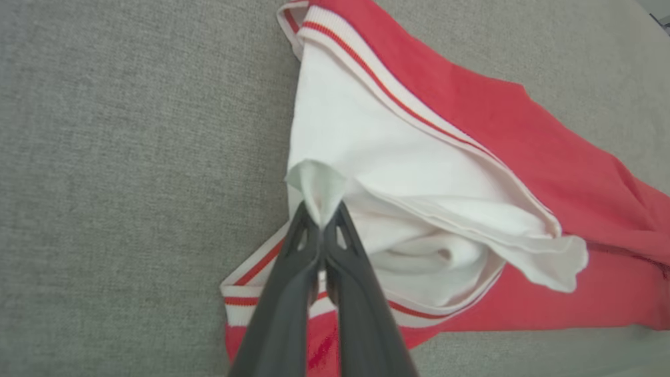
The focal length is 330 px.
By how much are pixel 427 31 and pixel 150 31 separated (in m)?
0.154

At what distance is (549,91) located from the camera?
0.840 ft

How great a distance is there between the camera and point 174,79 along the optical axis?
0.420ft

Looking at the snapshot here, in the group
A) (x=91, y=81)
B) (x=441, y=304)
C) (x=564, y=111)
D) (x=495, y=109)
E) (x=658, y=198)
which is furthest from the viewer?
(x=658, y=198)

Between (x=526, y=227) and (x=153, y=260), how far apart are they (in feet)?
0.585

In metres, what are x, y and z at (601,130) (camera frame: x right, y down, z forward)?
(0.229, -0.050, 0.290)

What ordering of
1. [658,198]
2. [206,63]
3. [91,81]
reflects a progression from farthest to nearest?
[658,198] → [206,63] → [91,81]

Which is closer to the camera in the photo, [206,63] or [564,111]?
[206,63]

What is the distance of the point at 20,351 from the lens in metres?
0.100

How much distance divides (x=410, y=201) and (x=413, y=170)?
1.9cm

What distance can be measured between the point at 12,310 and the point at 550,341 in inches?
12.37

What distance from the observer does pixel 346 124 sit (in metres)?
0.147

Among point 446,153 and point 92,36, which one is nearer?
point 92,36

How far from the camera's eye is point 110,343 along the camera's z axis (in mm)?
113

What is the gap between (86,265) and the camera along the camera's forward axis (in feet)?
0.361

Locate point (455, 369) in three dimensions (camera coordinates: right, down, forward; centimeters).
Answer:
(7.2, 10.8, 19.8)

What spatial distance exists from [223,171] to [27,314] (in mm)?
86

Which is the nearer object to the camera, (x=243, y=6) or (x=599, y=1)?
(x=243, y=6)

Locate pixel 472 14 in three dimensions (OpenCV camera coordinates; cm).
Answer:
(9.3, -11.8, 22.4)

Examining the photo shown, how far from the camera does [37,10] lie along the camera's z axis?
4.20 inches

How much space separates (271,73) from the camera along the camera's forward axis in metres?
0.149

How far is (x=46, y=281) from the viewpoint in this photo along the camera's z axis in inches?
4.10

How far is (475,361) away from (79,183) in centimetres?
23.3
